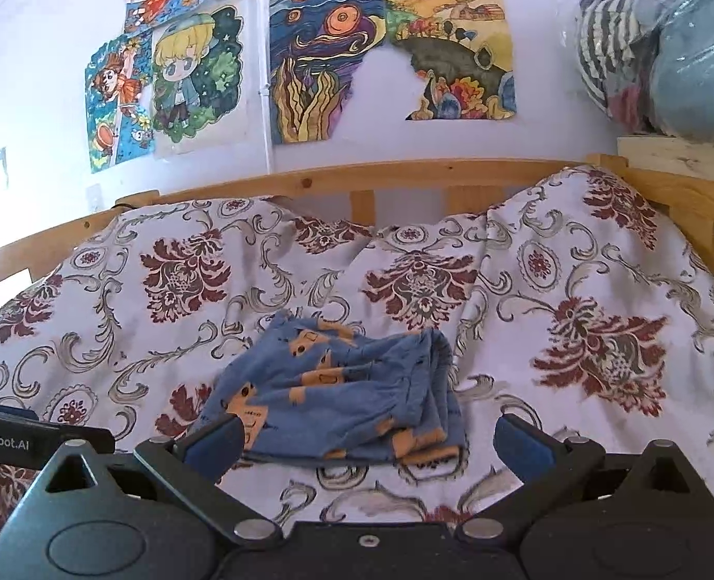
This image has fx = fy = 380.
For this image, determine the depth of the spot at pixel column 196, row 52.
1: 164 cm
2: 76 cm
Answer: 2
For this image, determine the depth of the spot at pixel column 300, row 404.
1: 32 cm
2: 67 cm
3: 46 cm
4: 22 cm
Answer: 1
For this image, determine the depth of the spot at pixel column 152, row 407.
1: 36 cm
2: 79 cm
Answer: 1
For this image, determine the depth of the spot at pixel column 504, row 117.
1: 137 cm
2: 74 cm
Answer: 2
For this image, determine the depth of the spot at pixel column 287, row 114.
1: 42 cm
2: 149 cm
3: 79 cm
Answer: 3
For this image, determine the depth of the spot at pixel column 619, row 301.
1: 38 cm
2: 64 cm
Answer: 1
